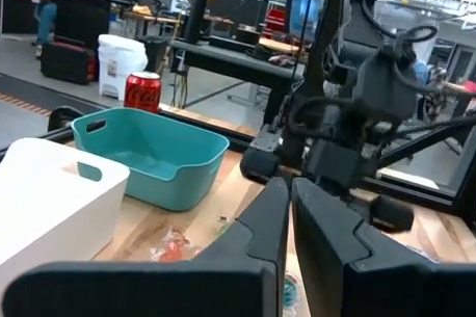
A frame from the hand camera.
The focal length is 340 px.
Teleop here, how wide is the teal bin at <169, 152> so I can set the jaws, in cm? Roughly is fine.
21
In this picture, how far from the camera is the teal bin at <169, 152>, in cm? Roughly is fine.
57
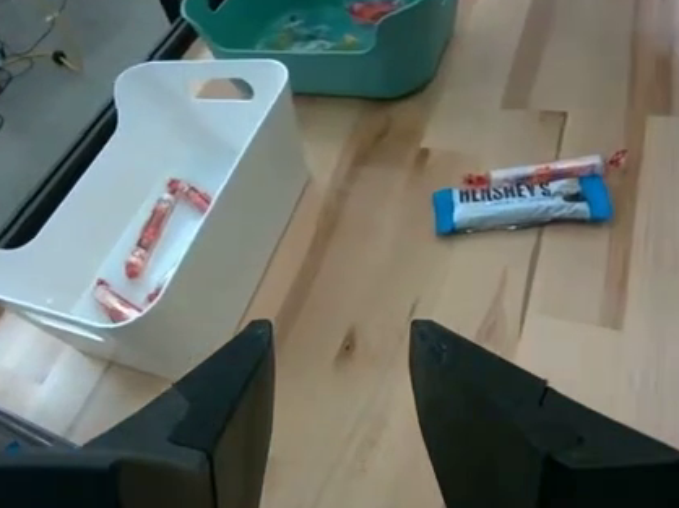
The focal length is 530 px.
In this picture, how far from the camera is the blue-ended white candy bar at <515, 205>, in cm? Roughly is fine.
30
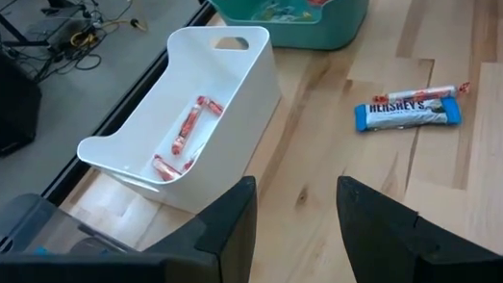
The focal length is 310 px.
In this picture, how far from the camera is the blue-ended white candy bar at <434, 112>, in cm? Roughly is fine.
29
